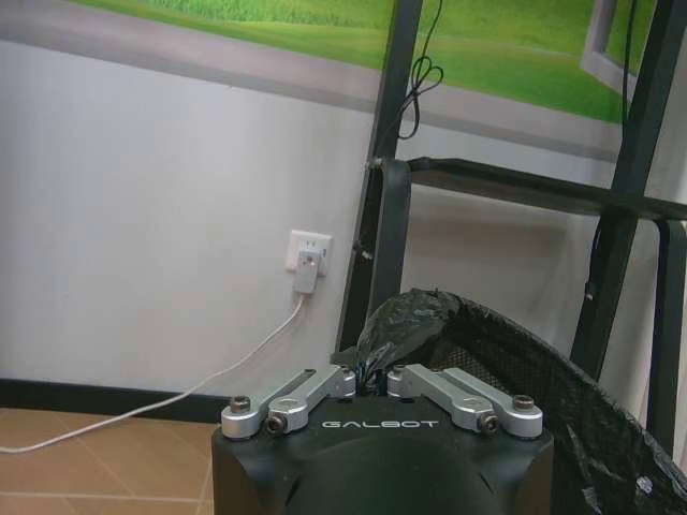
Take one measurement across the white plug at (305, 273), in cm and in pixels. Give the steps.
True span ~ 8.7 cm
Endpoints: (302, 293), (310, 251)
Span in the image = sqrt((310 - 302)**2 + (293 - 251)**2) = 43 px
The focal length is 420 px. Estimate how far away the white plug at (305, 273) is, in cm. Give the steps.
Depth = focal length * true span / span in the image = 420 * 8.7 / 43 = 85.0 cm
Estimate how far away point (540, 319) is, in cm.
98.9
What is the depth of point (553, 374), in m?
0.279
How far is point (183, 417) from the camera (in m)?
0.889
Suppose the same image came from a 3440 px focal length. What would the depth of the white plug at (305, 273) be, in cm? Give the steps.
Depth = focal length * true span / span in the image = 3440 * 8.7 / 43 = 696.0 cm
